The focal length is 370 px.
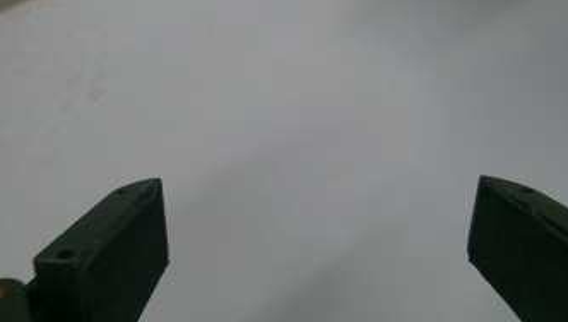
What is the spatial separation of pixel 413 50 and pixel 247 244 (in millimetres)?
149

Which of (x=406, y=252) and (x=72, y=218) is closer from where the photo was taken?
(x=406, y=252)

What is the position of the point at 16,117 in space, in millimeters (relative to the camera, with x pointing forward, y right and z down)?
(248, -181, -29)

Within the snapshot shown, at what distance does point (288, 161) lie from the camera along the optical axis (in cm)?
18.9

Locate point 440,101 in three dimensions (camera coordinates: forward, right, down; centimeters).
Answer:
(19.5, 8.2, -3.1)

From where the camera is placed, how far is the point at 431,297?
5.49 inches

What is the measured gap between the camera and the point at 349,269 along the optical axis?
0.151 m

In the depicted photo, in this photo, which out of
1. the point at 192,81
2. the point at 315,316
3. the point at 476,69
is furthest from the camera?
the point at 192,81

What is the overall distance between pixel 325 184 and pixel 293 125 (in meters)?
0.042

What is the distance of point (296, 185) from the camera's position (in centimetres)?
17.9

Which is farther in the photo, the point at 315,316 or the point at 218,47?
the point at 218,47

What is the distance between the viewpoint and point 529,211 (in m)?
0.077

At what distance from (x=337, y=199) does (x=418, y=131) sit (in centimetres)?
5.5

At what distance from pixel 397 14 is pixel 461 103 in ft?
0.278

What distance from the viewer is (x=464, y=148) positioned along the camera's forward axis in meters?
0.176

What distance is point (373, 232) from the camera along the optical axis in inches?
6.26

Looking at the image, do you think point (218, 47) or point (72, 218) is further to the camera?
point (218, 47)

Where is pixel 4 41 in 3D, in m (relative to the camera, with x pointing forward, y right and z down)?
(0.310, -0.235, -0.100)

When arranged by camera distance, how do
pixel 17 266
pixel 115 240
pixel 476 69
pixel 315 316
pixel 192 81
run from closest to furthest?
pixel 115 240
pixel 315 316
pixel 17 266
pixel 476 69
pixel 192 81

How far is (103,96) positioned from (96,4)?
0.127 metres

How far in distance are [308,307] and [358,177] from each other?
0.065 m

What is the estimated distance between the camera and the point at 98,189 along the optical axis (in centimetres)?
19.9

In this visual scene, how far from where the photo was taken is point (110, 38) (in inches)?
11.23
